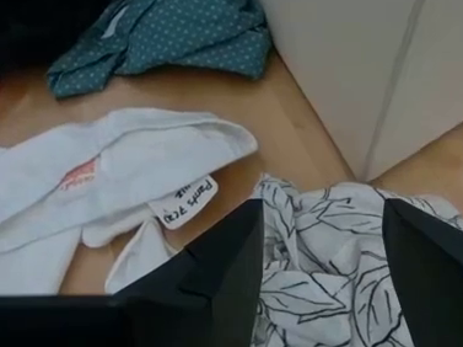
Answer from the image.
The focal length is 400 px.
Q1. Would a gripper nudging the black-and-white leaf-print cloth at (329,323) straight to the image's closest side edge push it left or right?
1. left
2. right
A1. 2

Q2. To move the white cloth at (76,177) closer to the middle of the picture, which way would it have to go, left or right?
1. right
2. left
A2. 1

